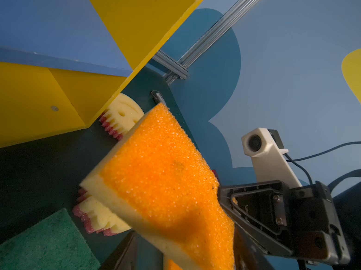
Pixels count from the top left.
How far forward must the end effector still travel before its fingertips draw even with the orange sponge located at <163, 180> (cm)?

2.4 cm

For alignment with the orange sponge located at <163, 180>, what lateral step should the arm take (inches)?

0.5 in to the left

